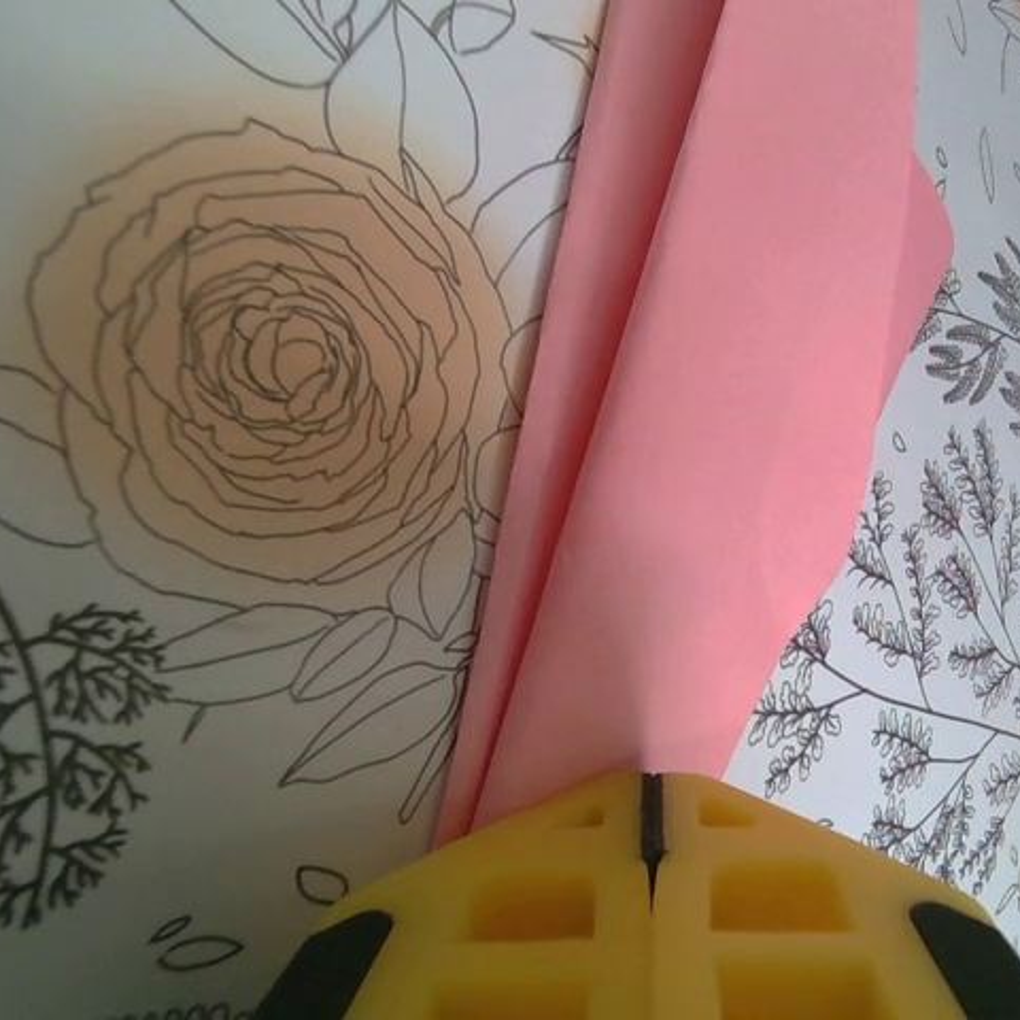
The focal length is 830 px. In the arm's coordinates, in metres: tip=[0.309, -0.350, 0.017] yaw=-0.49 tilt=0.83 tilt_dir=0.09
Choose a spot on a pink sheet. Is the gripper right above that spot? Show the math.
Pink sheet: at (751, 260)
Going straight down, the gripper lands at: (622, 802)
Error right in the picture ≈ 0.014 m
Error up in the picture ≈ 0.064 m
Picture right, in the arm's axes = (cos(yaw), sin(yaw)) = (cos(-0.49), sin(-0.49)) = (0.882, -0.471)
Picture up, in the arm's axes = (-sin(yaw), cos(yaw)) = (0.471, 0.882)
Move = error right · picture right + error up · picture up = 0.014 · (0.882, -0.471) + 0.064 · (0.471, 0.882) = (0.042, 0.050) m
Target = tip + move = (0.309, -0.350) + (0.042, 0.050) = (0.351, -0.300) m
Length of the move = √(0.042² + 0.050²) = 0.065 m
Lined up (within 0.02 m)? 0.065 ≥ 0.02, so no
